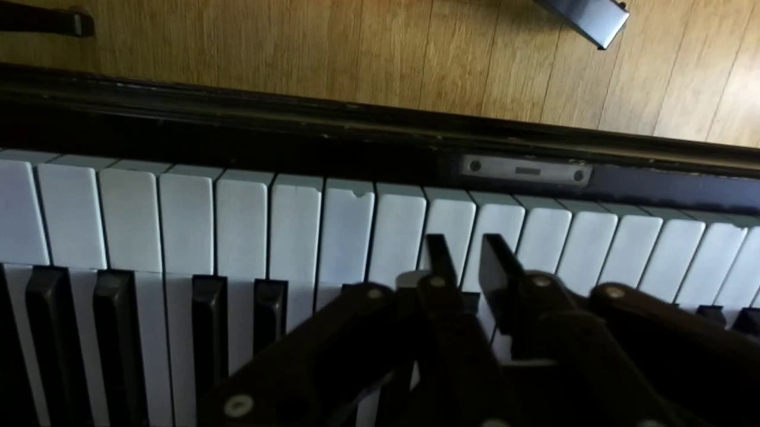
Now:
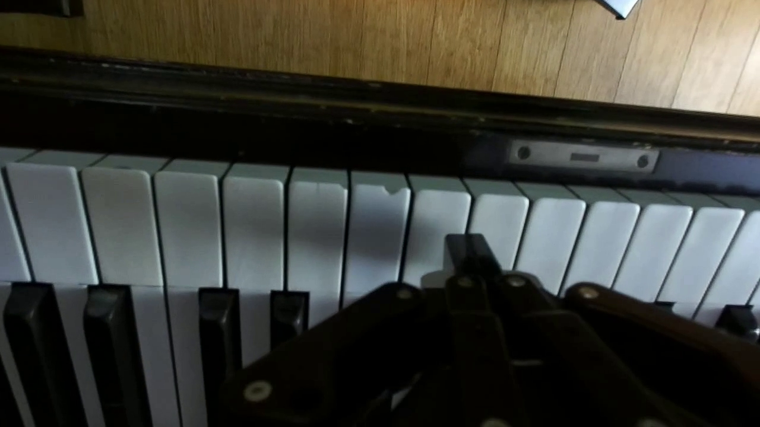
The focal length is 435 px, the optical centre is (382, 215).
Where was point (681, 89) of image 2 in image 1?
[662, 116]
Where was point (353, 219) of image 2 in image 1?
[326, 218]
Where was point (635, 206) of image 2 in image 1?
[567, 213]
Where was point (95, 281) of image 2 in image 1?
[104, 266]
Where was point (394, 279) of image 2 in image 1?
[361, 272]
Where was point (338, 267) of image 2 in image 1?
[313, 260]
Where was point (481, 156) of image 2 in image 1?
[439, 168]
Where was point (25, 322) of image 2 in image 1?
[43, 299]
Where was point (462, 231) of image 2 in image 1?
[419, 231]
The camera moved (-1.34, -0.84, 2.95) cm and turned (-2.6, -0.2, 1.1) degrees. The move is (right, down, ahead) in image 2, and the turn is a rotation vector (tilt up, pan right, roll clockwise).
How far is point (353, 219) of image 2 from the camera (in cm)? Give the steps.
Same point in image 1: (326, 218)
Lens distortion: small
Corrected for the turn = (326, 218) rotated by (2.6, 0.2, -1.1) degrees = (327, 199)
Parallax in x = 327 - 353 = -26 px
Pixels from centre = 327 - 382 = -55 px
Depth = (focal length * move right - pixels from centre * move ahead) / parallax = (435 * (-1.34) - (-55) * 2.95) / (-26) = (-582.9 - (-162.25)) / (-26) = -420.65 / (-26) = 16.2 cm
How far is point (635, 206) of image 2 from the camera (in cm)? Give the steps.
Same point in image 1: (567, 213)
Lens distortion: small
Corrected for the turn = (567, 213) rotated by (2.6, 0.2, -1.1) degrees = (569, 190)
Parallax in x = 569 - 635 = -66 px
Pixels from centre = 569 - 382 = 187 px
Depth = (focal length * move right - pixels from centre * move ahead) / parallax = (435 * (-1.34) - 187 * 2.95) / (-66) = (-582.9 - 551.65) / (-66) = -1134.55 / (-66) = 17.2 cm
